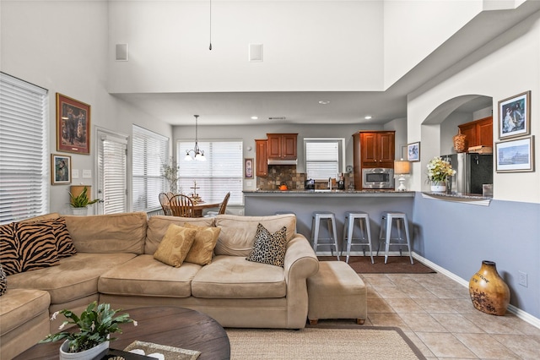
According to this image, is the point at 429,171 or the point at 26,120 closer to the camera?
the point at 26,120

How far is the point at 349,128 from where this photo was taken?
7035 mm

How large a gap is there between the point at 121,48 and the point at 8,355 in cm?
416

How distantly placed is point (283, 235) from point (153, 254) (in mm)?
1360

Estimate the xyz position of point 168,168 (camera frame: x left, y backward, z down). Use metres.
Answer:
(2.48, -6.60, -0.28)

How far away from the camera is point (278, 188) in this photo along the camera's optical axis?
22.9 feet

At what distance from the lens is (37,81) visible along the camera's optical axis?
3.04m

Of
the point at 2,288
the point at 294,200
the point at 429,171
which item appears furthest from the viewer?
the point at 294,200

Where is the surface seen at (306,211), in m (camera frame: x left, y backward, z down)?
(-0.61, -4.51, 0.53)

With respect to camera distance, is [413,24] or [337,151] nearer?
[413,24]

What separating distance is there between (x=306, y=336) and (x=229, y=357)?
42.0 inches

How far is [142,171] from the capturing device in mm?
5559

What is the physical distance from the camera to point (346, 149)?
701cm

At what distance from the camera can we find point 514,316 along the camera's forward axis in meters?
2.49

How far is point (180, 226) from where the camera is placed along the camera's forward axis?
2.95 meters

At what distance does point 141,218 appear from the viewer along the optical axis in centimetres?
304

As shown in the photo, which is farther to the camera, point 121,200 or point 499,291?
point 121,200

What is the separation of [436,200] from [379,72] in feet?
6.85

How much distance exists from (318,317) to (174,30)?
4462mm

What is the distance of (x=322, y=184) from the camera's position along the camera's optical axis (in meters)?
6.98

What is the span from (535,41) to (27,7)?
495cm

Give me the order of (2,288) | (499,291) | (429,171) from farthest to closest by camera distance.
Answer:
1. (429,171)
2. (499,291)
3. (2,288)

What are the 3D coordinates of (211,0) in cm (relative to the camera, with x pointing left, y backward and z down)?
(91, -421, -278)
